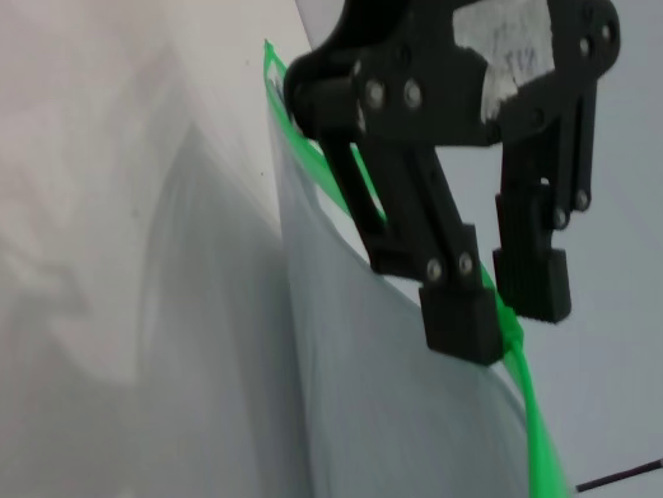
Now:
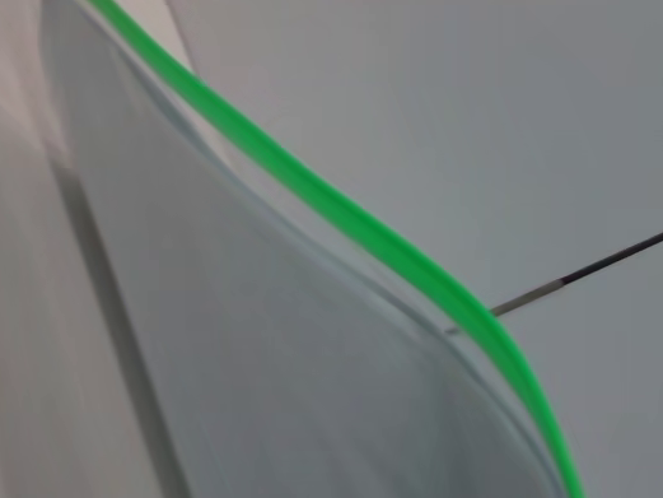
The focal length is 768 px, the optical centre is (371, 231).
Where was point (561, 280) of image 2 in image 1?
out of view
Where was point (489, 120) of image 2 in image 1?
out of view
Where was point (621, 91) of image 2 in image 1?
out of view
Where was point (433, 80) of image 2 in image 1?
[604, 208]
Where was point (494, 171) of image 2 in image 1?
out of view
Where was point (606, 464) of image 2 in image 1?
out of view
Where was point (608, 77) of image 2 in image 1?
out of view
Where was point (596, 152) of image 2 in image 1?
out of view
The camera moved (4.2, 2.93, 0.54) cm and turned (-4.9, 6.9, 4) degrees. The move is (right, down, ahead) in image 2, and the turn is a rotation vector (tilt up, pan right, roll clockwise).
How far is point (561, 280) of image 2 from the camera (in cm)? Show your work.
Match in image 1: out of view, so can't triangulate
Depth by eye: about 42.2 cm
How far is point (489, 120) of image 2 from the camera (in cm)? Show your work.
Match in image 1: out of view, so can't triangulate
Depth by eye: about 44.6 cm
